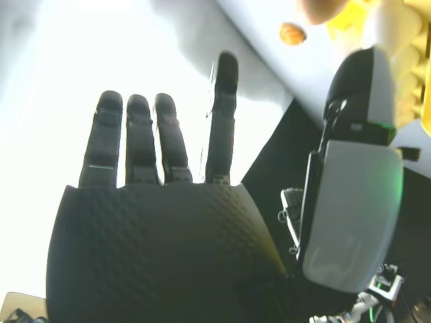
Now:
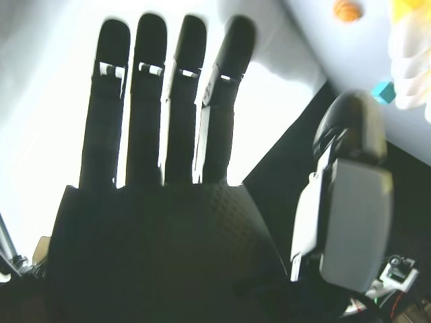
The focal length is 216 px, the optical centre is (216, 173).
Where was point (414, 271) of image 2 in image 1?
[398, 277]
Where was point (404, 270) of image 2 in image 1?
[389, 277]
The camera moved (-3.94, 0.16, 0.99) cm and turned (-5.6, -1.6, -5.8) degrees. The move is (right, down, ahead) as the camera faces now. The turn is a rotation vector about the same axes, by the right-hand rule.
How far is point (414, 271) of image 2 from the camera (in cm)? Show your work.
Match in image 1: (398, 277)
Lens distortion: too large to triangulate
Depth ≈ 34.3 cm
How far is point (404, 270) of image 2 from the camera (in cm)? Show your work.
Match in image 1: (389, 277)
Lens distortion: too large to triangulate
Depth ≈ 35.1 cm
